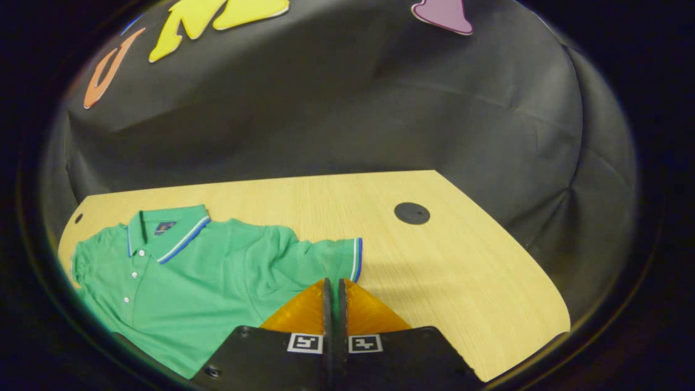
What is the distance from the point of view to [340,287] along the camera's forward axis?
123 mm

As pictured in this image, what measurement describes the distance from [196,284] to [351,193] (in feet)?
0.82

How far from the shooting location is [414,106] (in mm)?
308

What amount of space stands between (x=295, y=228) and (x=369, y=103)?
10.00 inches

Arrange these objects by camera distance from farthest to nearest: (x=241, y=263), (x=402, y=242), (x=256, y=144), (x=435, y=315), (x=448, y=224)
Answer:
(x=256, y=144), (x=448, y=224), (x=402, y=242), (x=241, y=263), (x=435, y=315)

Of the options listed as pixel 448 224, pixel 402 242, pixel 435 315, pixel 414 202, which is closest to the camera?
pixel 435 315

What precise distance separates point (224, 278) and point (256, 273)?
0.04 metres

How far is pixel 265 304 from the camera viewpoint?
13.7cm

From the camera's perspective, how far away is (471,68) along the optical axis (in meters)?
0.24

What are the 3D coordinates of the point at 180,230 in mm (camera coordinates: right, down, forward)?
(-225, 55, 195)

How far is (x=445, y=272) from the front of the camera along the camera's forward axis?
0.576ft

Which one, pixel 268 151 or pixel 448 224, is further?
pixel 268 151

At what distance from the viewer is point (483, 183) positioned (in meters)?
0.37

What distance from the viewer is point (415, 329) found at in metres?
0.07

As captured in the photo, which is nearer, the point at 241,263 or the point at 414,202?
the point at 241,263

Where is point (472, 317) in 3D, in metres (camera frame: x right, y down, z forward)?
(0.119, 0.128, 0.123)

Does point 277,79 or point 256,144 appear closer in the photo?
point 277,79

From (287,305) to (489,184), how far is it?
45.7 centimetres

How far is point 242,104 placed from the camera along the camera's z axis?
273 mm

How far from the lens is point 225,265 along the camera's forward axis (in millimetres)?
169

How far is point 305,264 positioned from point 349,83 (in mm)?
303

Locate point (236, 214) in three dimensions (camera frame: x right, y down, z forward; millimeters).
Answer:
(-155, 30, 247)

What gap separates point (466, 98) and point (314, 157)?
32.6 cm
